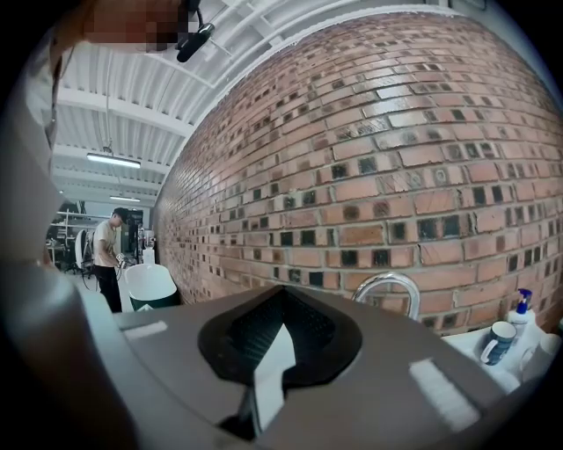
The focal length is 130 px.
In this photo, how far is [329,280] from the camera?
350 millimetres

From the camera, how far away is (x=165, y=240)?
6.135 ft

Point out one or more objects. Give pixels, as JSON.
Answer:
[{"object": "pump bottle", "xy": [522, 307]}, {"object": "cup", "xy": [500, 342]}]

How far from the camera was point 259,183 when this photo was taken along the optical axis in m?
0.529

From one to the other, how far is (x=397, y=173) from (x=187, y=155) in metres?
1.969

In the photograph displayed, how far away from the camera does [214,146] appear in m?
0.856

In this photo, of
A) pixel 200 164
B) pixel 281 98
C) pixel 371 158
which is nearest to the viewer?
pixel 371 158

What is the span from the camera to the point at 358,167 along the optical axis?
0.318 metres

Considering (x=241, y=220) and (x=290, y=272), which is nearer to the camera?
(x=290, y=272)

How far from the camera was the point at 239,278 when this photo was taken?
0.580 m

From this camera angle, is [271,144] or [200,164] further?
[200,164]

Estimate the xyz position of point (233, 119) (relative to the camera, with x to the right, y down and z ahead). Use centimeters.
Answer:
(-32.8, -68.7, 73.0)

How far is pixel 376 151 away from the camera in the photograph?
0.943ft

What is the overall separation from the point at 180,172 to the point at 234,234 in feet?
5.214

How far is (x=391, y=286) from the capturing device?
0.832ft

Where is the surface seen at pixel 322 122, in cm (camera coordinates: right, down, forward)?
(13.6, -34.1, 38.0)

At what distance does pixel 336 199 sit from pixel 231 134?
763 millimetres

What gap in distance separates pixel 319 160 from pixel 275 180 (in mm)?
176
